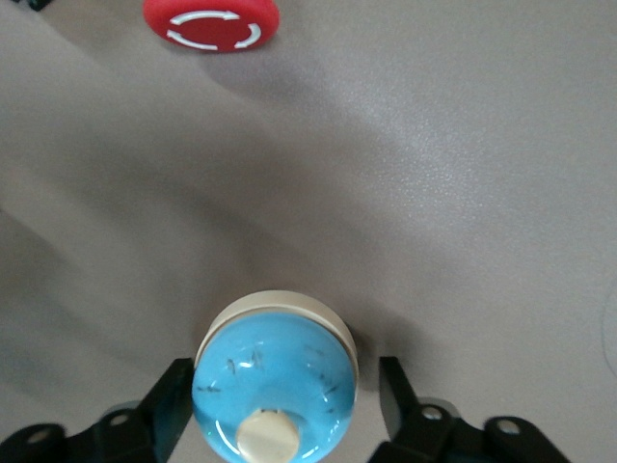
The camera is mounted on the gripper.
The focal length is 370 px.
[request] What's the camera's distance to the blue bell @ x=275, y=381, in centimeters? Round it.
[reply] approx. 12 cm
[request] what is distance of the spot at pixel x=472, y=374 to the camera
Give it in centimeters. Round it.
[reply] approx. 15 cm
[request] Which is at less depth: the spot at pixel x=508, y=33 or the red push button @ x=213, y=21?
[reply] the red push button @ x=213, y=21
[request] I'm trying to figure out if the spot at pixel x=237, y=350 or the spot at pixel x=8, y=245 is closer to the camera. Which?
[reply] the spot at pixel x=237, y=350
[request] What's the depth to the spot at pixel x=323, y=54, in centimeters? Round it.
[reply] approx. 13 cm
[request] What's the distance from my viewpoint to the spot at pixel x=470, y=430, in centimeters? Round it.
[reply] approx. 11 cm
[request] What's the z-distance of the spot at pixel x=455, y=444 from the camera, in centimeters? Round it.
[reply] approx. 10 cm
